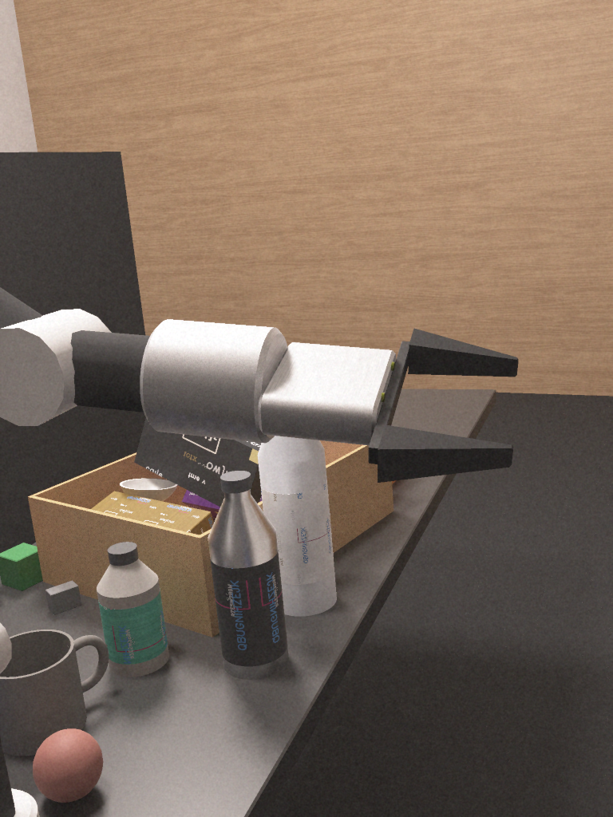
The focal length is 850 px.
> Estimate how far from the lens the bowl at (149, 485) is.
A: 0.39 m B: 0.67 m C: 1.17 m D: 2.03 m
C
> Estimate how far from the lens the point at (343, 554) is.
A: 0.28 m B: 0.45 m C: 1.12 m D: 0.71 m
C
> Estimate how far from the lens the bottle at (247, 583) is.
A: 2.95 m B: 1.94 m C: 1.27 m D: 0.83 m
D
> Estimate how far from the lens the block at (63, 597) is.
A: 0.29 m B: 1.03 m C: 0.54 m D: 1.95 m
B
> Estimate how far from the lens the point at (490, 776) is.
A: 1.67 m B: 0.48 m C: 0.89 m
A
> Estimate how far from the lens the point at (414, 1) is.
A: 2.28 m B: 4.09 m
B
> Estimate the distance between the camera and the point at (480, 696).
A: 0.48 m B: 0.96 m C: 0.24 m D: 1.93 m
D
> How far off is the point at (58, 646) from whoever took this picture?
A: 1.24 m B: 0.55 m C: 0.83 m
C
